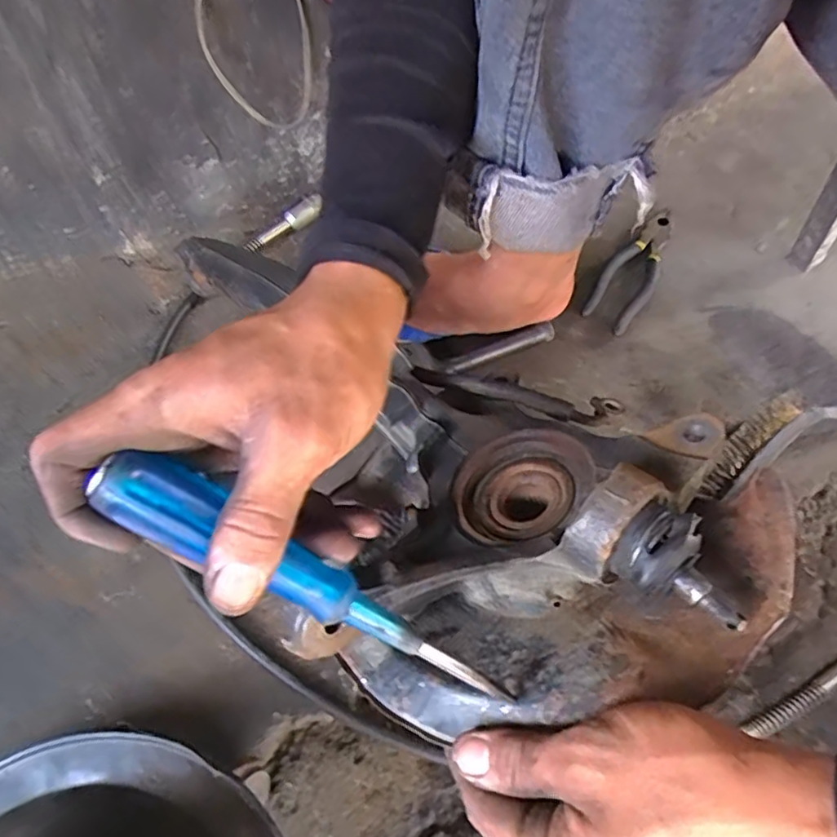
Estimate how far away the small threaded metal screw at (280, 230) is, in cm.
59.9
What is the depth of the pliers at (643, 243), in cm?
60.9
